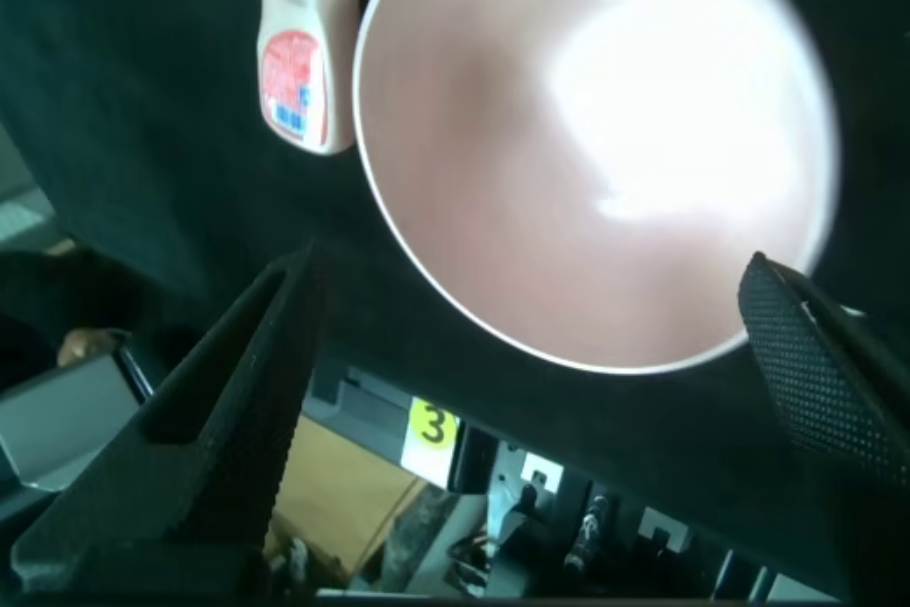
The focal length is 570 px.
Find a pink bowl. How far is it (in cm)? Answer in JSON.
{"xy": [595, 121], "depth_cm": 22.7}
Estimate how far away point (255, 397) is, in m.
0.09
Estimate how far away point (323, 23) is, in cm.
23.8
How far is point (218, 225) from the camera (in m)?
0.43
